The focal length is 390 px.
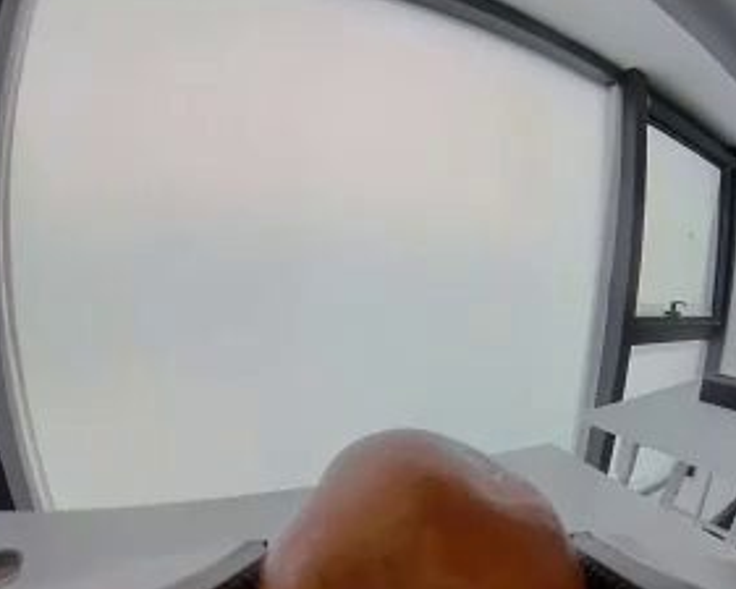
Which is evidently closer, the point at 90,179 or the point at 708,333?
the point at 90,179

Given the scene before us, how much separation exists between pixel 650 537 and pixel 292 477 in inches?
30.27

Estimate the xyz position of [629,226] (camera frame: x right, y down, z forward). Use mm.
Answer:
(819, -239, 1095)

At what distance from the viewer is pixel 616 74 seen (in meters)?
1.061

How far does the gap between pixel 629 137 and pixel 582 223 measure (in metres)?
0.334

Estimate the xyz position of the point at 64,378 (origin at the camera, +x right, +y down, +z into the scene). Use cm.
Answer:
(-61.1, 14.8, 69.8)

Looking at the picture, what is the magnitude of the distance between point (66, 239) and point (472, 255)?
90.2 cm

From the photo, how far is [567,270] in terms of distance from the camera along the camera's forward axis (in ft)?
3.720

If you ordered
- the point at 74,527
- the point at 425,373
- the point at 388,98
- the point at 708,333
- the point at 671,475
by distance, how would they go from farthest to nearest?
the point at 708,333
the point at 425,373
the point at 388,98
the point at 671,475
the point at 74,527

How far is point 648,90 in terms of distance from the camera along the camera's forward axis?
3.576ft

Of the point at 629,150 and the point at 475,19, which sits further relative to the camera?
the point at 629,150

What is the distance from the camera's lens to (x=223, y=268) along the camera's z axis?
0.799 m

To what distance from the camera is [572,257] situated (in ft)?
3.734

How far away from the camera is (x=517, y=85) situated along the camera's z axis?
1.007 metres

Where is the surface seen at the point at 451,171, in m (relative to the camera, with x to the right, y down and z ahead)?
(0.202, -0.310, 0.961)

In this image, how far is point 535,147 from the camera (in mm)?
1045

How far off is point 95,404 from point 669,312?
1867 millimetres

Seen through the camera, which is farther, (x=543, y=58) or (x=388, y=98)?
(x=543, y=58)

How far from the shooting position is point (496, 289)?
1041 millimetres

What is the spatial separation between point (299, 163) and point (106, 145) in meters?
0.382

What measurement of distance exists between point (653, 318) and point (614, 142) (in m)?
0.638

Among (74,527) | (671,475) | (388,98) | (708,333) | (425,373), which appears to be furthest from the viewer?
(708,333)

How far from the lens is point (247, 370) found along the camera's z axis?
2.730 feet
